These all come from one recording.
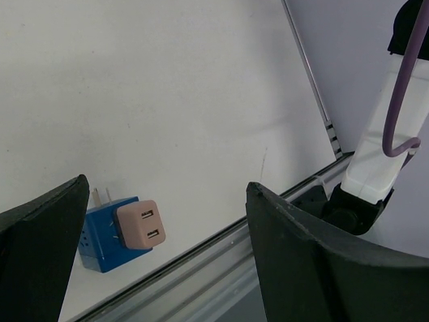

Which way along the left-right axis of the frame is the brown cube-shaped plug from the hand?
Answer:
left
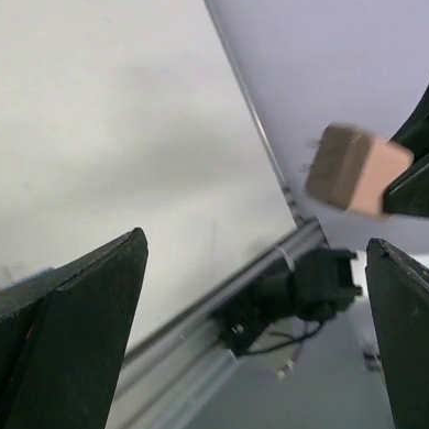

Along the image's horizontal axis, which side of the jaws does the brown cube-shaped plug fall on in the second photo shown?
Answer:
right
